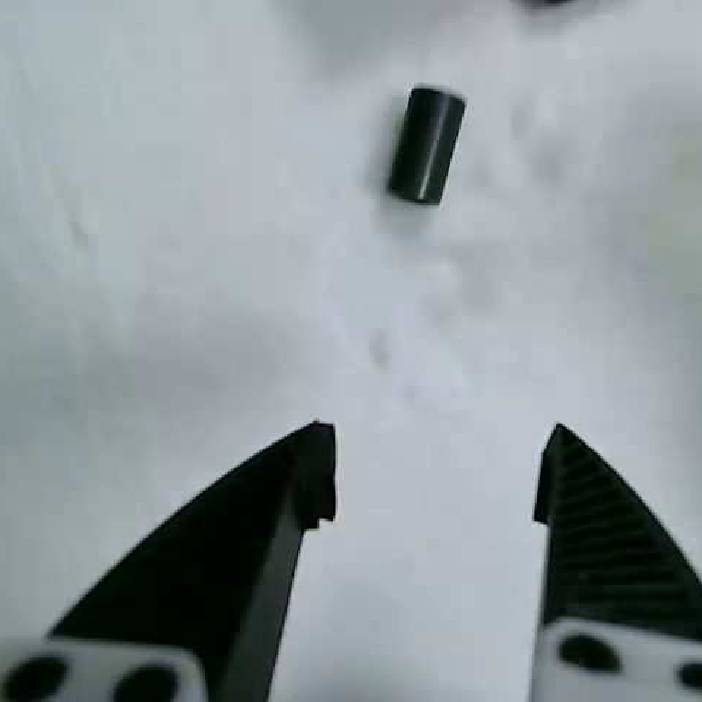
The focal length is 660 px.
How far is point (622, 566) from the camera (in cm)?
9.0
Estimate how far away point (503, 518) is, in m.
0.23
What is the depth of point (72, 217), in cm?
24.5
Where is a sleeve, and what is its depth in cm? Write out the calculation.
Pixel: (423, 145)
Opposite edges: (411, 202), (440, 89)
Size in pixels = √((440 - 411)² + (202 - 89)²) = 117 px
Physical size ≈ 3.7 cm
Distance = focal length × physical size / size in pixels = 660 × 3.7 / 117 = 20.9 cm
